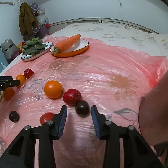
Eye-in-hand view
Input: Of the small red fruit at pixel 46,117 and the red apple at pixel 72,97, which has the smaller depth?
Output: The small red fruit is nearer.
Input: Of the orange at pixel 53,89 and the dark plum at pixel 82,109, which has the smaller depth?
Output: The dark plum is nearer.
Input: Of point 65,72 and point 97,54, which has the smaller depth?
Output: Point 65,72 is nearer.
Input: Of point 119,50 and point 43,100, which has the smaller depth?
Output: Point 43,100 is nearer.
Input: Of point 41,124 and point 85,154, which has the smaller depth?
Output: Point 85,154 is nearer.
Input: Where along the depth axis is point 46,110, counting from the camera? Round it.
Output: It's roughly 14 cm from the lens.
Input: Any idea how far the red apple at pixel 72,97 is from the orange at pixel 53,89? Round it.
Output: It comes to 4 cm.
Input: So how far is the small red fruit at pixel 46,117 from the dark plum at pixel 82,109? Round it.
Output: About 6 cm apart.
